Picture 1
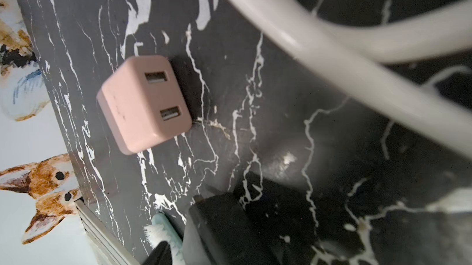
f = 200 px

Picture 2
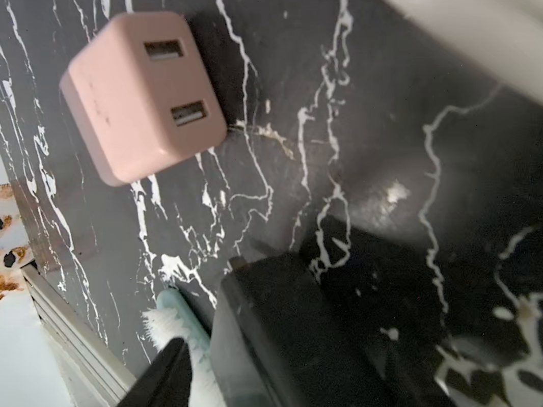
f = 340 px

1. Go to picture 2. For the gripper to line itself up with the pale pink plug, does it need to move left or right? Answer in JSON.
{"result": "left"}
